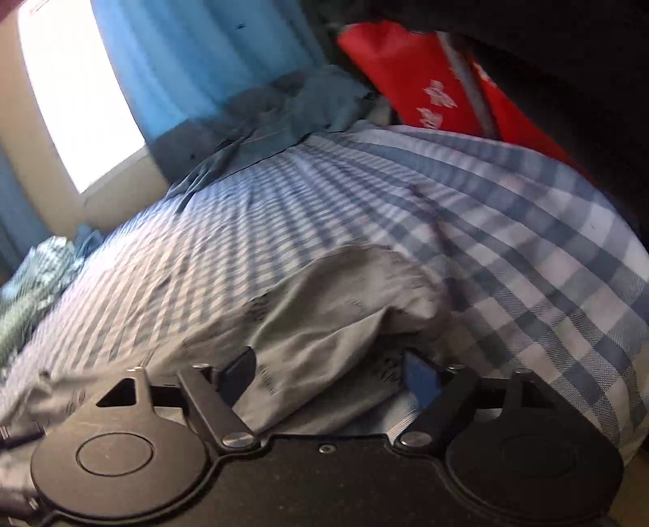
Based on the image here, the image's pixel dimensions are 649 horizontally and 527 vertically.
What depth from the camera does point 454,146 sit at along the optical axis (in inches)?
13.81

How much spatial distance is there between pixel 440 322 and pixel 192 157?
56.93 inches

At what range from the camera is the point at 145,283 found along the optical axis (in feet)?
1.494

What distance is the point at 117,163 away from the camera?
1.146 metres

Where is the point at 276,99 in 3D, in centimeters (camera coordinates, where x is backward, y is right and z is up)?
(-119.1, -23.9, 82.0)

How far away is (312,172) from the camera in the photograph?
1.798 ft

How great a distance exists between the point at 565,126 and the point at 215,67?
1428 mm

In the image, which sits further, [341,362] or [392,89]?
[392,89]

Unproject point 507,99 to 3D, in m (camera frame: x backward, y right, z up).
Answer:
(-0.241, 0.191, 0.192)

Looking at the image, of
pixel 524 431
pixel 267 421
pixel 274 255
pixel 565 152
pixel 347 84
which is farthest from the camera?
pixel 347 84

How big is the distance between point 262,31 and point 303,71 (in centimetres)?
29.9

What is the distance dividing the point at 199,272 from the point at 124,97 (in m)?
1.244

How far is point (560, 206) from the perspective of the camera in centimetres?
21.1

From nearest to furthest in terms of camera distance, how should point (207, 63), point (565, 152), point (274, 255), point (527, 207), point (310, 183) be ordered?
point (565, 152) → point (527, 207) → point (274, 255) → point (310, 183) → point (207, 63)

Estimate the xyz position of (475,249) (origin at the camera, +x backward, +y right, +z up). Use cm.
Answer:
(-22.9, 12.1, 2.5)

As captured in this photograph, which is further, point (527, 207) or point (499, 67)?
point (527, 207)

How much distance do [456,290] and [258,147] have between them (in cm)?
99.9

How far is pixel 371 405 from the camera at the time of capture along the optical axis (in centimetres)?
15.1

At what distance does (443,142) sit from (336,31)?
102.3cm

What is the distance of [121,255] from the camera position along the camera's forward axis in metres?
0.726

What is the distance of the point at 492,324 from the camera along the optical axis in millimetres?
170

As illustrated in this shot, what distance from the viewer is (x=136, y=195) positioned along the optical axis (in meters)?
1.227

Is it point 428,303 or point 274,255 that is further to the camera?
point 274,255
